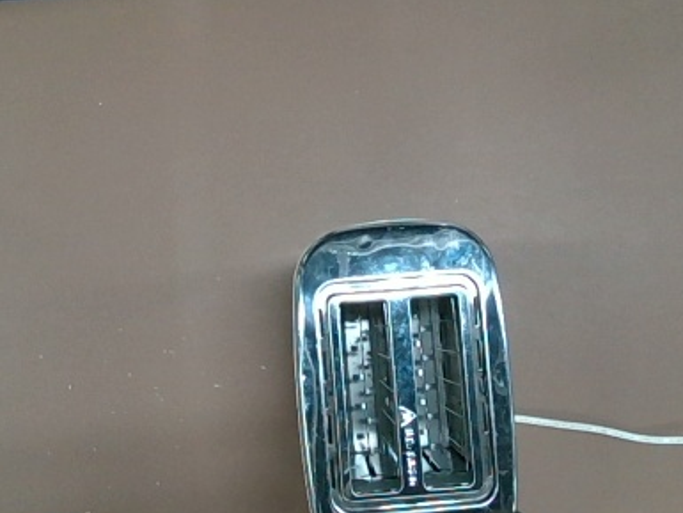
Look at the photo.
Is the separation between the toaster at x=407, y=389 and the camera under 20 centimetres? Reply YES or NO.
NO

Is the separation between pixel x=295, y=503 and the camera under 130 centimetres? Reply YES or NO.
YES

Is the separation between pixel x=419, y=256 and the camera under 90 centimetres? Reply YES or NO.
YES

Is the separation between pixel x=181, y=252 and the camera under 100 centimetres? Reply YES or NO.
YES

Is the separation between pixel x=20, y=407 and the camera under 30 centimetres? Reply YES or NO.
NO

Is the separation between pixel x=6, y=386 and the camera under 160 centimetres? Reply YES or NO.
YES

